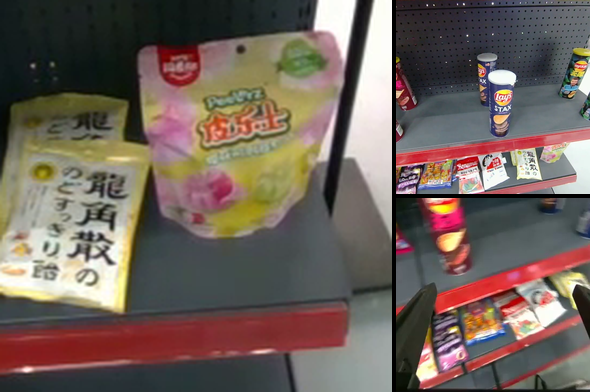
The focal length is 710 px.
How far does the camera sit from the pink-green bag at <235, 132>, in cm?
~61 centimeters.
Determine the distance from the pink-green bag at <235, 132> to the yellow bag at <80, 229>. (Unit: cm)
~18 centimeters.
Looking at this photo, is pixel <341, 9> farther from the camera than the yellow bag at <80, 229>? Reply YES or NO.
YES.
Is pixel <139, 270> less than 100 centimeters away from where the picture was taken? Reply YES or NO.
YES.
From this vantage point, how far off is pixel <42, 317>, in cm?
~63 centimeters.
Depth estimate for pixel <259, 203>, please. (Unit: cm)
~68 centimeters.
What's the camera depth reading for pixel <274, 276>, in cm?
~67 centimeters.
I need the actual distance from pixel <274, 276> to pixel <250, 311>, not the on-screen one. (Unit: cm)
~4 centimeters.
